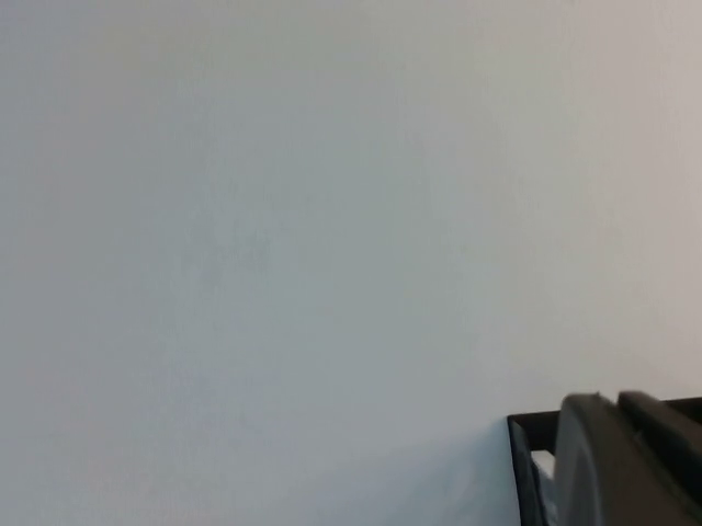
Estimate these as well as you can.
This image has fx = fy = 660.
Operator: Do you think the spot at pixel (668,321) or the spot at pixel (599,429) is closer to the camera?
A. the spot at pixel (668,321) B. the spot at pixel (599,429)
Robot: B. the spot at pixel (599,429)
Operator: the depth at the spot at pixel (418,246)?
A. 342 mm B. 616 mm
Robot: B. 616 mm
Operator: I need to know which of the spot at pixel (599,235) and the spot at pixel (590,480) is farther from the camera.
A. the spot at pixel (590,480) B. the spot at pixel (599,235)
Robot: B. the spot at pixel (599,235)
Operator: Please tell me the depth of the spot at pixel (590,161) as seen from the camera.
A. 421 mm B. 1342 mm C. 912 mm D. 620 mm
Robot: D. 620 mm
